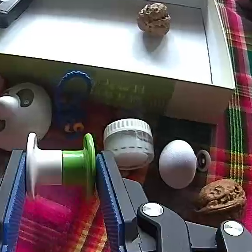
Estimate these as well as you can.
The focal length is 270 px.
1. please estimate depth for the white-and-green spool at (61, 159)
[inches] Number only.
4.7
2. please estimate depth for pixel (75, 179)
[inches] Number only.
4.6
3. please estimate depth for the shallow box at (43, 65)
[inches] Number only.
6.1
4. please estimate depth for pixel (144, 152)
[inches] Number only.
5.5
5. please estimate depth for pixel (47, 73)
[inches] Number only.
6.3
6. please estimate depth for pixel (134, 73)
[inches] Number only.
6.0
7. What's the distance to pixel (204, 20) from the camera position? [inches] Number only.
9.5
8. Check which of pixel (15, 111) and pixel (136, 53) is farther from the camera.
pixel (136, 53)
